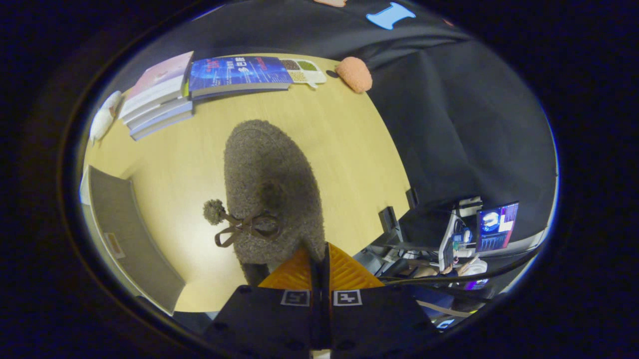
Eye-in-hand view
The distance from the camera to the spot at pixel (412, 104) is 72.7 cm.
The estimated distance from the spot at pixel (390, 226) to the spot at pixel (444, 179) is 73.2 cm.
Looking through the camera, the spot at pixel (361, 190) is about 41.4 cm away.
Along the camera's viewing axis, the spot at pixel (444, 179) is 84.4 cm out.
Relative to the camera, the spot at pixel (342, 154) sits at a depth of 40.4 cm.
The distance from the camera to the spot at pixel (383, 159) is 48.7 cm.
